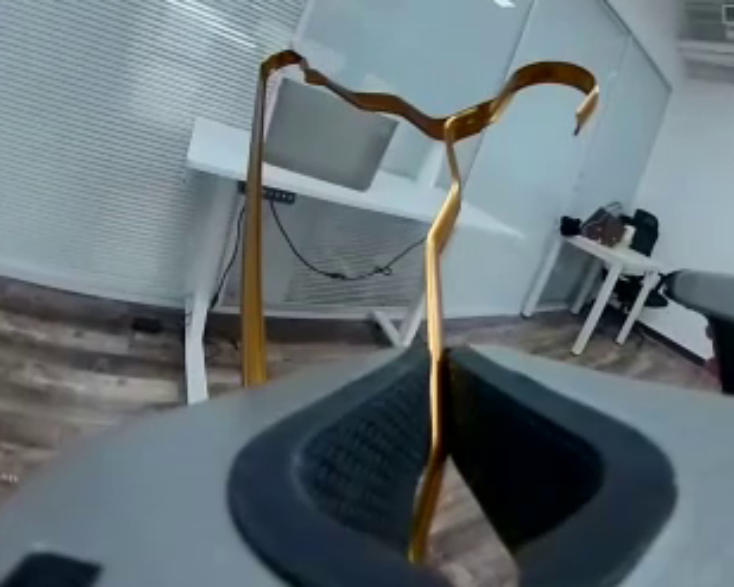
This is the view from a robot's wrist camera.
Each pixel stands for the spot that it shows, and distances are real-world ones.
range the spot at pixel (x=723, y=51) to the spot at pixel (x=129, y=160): 4.2 meters
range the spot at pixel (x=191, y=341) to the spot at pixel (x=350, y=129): 0.9 meters
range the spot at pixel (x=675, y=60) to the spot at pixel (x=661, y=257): 1.9 meters
